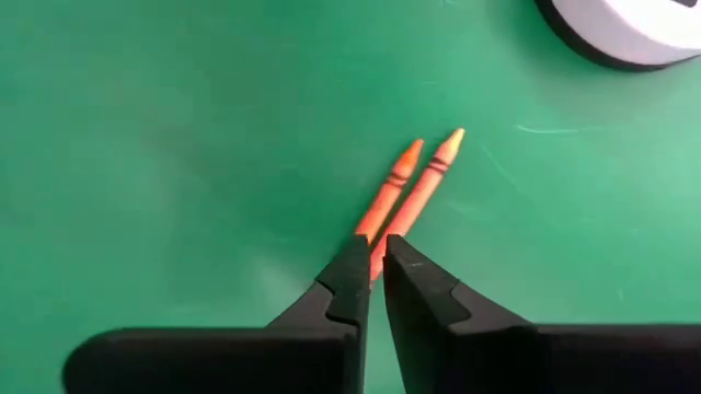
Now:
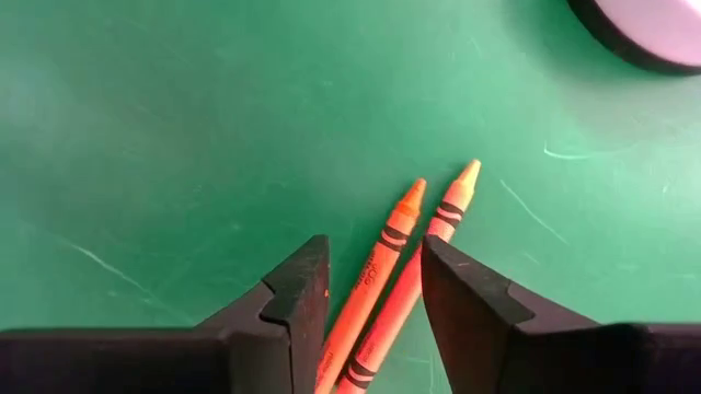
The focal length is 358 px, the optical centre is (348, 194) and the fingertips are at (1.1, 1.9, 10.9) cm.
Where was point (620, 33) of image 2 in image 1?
[582, 39]
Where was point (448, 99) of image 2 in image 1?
[443, 83]
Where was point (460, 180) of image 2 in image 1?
[448, 142]
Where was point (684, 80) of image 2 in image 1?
[641, 77]
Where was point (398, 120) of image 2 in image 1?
[405, 96]
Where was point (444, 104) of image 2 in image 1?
[440, 86]
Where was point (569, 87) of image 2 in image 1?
[542, 79]
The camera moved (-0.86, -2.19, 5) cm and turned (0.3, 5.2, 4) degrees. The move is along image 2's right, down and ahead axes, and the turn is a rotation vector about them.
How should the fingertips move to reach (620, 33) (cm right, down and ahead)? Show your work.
In image 1: (582, 39)
Lens distortion: small
Without the rotation = (582, 39) rotated by (-0.3, -5.2, -4) degrees = (527, 35)
Disparity in x = 527 − 620 = -93 px
Pixels from centre = 527 − 348 = 179 px
Depth = (focal length × move right − pixels from centre × move ahead) / disparity = (358 × (-0.86) − 179 × 5) / (-93) = (-307.88 − 895) / (-93) = -1202.88 / (-93) = 12.9 cm
Right of the camera ≈ 10.0 cm
Down from the camera ≈ -5.9 cm
Offset = (right, down, depth) − fingertips = (10.0, -5.9, 12.9) − (1.1, 1.9, 10.9) = (8.9, -7.8, 2.0) cm
If I closed now, would that point be between the fingertips? no
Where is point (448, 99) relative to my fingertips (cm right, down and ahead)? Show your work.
In image 1: (443, 83)
Lens distortion: small
Without the rotation = (443, 83) rotated by (-0.3, -5.2, -4) degrees = (401, 82)
Disparity in x = 401 − 448 = -47 px
Pixels from centre = 401 − 348 = 53 px
Depth = (focal length × move right − pixels from centre × move ahead) / disparity = (358 × (-0.86) − 53 × 5) / (-47) = (-307.88 − 265) / (-47) = -572.88 / (-47) = 12.2 cm
Right of the camera = (x − centre x) × depth / focal length = (448 − 348) × 12.2 / 358 = 3.4 cm
Down from the camera = (y − centre y) × depth / focal length = (99 − 194) × 12.2 / 358 = -3.2 cm
Offset = (right, down, depth) − fingertips = (3.4, -3.2, 12.2) − (1.1, 1.9, 10.9) = (2.3, -5.1, 1.3) cm
If I closed now, would that point be between the fingertips? no
